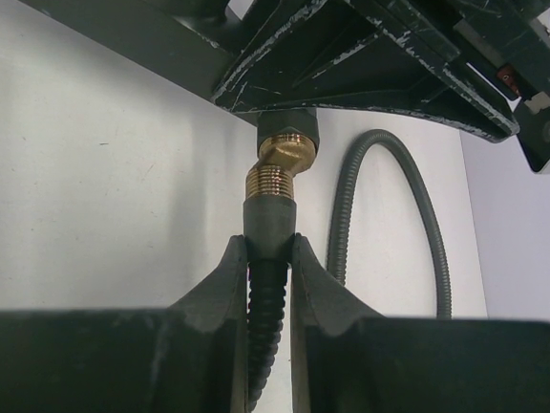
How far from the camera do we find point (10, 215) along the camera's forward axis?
14.4 cm

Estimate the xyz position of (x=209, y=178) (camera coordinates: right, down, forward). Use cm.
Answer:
(-3.7, -1.6, 21.2)

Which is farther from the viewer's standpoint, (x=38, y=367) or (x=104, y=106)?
(x=104, y=106)

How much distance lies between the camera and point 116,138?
0.18m

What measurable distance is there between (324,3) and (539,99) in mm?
86

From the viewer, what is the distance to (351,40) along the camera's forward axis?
4.84 inches

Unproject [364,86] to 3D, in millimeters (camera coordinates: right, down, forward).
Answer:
(34, -46, 141)

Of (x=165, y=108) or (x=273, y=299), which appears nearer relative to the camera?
(x=273, y=299)

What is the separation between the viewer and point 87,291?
15.8 cm

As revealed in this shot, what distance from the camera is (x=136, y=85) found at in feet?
0.62

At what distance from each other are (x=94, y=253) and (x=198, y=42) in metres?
0.10

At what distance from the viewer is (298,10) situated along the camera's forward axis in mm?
111

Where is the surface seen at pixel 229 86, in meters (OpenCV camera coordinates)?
(-0.018, -0.048, 0.148)

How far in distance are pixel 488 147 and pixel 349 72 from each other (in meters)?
0.49

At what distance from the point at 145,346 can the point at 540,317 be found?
0.58 metres

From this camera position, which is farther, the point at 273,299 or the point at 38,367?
the point at 273,299

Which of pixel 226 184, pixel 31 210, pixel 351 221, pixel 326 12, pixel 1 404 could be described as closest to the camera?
pixel 1 404

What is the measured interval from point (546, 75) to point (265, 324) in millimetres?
125

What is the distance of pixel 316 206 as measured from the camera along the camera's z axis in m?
0.28

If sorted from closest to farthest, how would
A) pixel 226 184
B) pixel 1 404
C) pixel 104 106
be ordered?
pixel 1 404, pixel 104 106, pixel 226 184

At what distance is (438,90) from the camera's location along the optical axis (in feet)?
0.44

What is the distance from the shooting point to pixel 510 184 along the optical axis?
51.2cm

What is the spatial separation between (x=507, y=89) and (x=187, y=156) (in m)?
0.15
